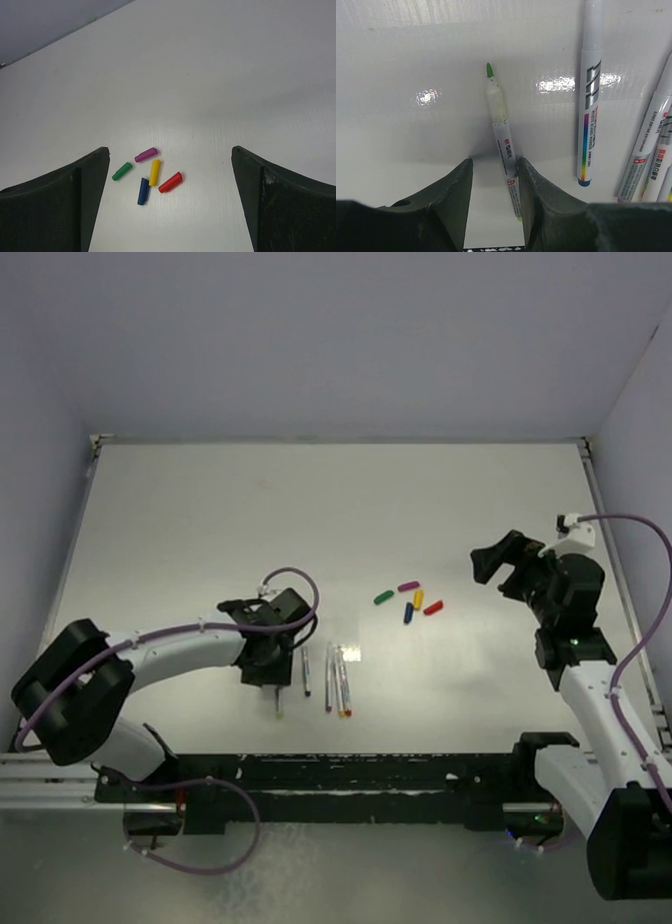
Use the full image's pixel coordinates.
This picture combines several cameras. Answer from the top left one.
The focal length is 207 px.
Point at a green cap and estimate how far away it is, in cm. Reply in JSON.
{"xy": [121, 171], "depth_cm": 35.4}
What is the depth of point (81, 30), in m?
0.561
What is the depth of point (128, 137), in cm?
37.8
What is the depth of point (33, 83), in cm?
60.0
